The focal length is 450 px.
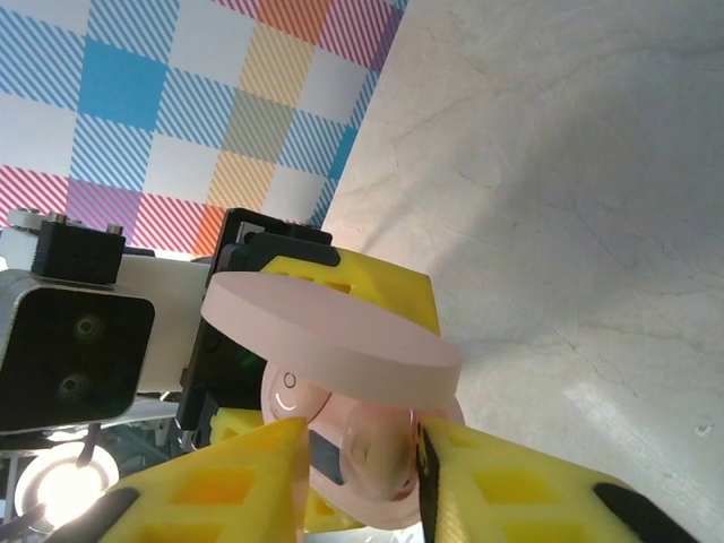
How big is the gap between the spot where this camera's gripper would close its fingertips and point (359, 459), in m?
0.005

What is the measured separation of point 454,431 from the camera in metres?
0.081

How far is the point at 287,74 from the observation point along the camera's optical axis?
608 mm

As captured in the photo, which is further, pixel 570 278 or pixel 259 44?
pixel 259 44

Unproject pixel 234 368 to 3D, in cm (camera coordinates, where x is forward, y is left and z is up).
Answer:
(16.7, 4.6, -3.6)

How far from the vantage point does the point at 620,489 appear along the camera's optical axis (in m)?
0.062

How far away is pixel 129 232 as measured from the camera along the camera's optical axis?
2.100 ft

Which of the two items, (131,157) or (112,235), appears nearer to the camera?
(112,235)

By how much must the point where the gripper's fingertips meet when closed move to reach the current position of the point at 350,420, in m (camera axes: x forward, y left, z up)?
(0.005, 0.003, 0.003)

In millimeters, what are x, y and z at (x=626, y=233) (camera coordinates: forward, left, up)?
(303, -185, 27)

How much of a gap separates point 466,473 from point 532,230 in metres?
0.333

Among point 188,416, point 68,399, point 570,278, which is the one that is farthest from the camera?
point 570,278

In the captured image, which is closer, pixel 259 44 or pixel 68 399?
pixel 68 399

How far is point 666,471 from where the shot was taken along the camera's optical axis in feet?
0.874

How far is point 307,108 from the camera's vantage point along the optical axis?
2.114 ft

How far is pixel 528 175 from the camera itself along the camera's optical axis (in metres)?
0.376

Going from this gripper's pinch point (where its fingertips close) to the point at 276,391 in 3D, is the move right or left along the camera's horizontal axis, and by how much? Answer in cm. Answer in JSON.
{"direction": "left", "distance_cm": 2.2}

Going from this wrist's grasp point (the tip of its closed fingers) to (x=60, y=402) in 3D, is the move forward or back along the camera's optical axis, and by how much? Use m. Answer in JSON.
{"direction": "forward", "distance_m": 0.034}

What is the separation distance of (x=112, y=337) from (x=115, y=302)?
0.036 ft

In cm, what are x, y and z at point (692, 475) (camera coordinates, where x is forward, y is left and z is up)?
(25.5, -19.5, -11.7)

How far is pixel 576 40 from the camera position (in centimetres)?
35.3

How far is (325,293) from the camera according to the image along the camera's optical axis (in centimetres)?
10.2

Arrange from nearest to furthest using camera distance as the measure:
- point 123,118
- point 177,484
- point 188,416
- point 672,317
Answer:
point 177,484 < point 188,416 < point 672,317 < point 123,118

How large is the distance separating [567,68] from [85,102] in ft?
1.739

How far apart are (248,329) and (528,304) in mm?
324

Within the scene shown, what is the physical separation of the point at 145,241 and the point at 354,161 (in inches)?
13.04

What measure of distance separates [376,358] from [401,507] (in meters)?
0.041
